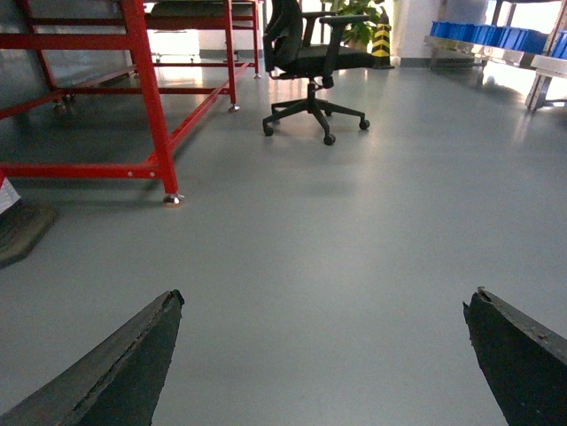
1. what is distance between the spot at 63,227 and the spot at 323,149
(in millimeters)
About 1210 mm, straight-line.
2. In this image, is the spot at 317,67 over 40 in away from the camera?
yep
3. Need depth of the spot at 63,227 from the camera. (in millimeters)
Maybe 1205 mm.
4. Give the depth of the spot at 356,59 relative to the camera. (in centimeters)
About 183.1 cm.
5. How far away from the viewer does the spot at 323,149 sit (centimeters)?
184.6 cm.
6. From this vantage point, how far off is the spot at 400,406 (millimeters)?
Roughly 676 mm.
